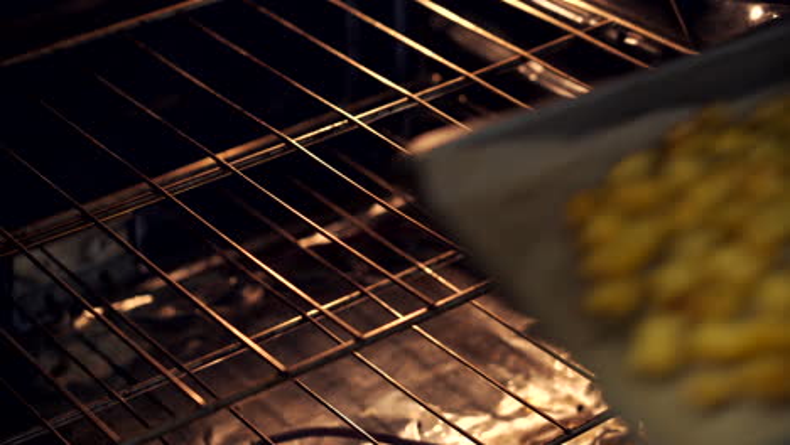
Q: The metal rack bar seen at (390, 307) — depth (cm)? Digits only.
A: 107.9
